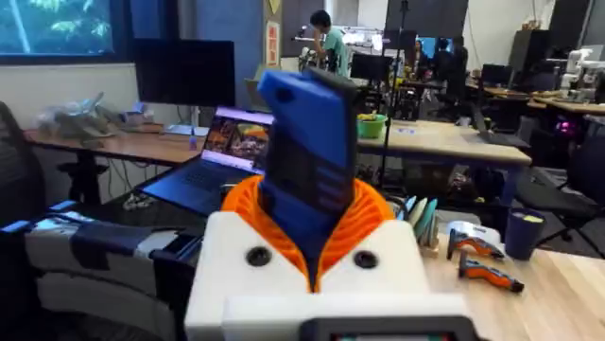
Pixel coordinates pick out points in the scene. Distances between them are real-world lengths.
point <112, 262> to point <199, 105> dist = 1.56 m
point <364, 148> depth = 2.02 m
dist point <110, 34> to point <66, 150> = 1.19 m
